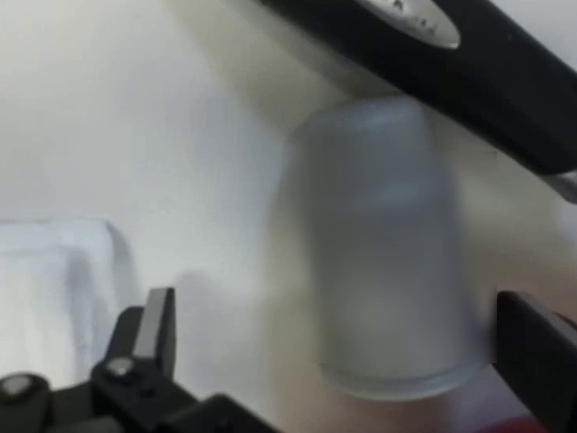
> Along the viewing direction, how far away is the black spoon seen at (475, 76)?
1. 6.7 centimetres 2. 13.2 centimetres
2
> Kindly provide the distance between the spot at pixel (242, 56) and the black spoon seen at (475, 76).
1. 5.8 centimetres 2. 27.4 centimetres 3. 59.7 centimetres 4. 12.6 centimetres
1
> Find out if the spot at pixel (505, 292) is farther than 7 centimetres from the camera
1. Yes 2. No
1
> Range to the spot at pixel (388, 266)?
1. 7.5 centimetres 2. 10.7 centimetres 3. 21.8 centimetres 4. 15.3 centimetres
4
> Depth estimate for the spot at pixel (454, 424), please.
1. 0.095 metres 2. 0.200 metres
2
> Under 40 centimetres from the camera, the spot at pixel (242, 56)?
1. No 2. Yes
2
